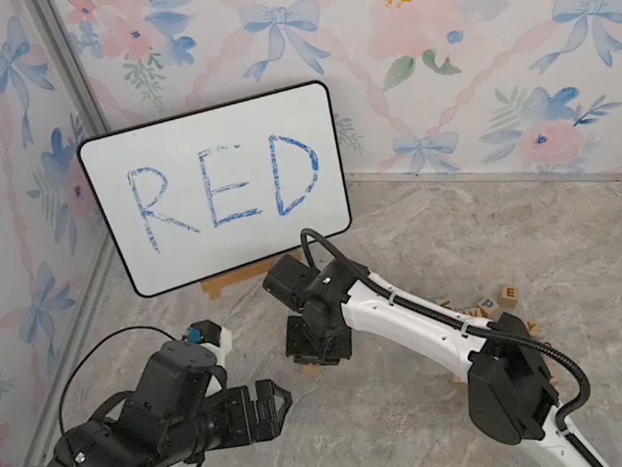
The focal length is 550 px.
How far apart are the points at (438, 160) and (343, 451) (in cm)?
67.6
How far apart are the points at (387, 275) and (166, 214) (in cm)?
42.7
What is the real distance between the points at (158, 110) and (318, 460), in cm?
75.7
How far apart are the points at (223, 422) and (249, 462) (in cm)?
28.4
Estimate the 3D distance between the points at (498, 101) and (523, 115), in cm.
7.2
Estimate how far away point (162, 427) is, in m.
0.509
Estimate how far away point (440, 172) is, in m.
1.273
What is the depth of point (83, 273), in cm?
113.2
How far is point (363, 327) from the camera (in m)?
0.681
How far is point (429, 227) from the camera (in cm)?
115.2
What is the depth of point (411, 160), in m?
1.249
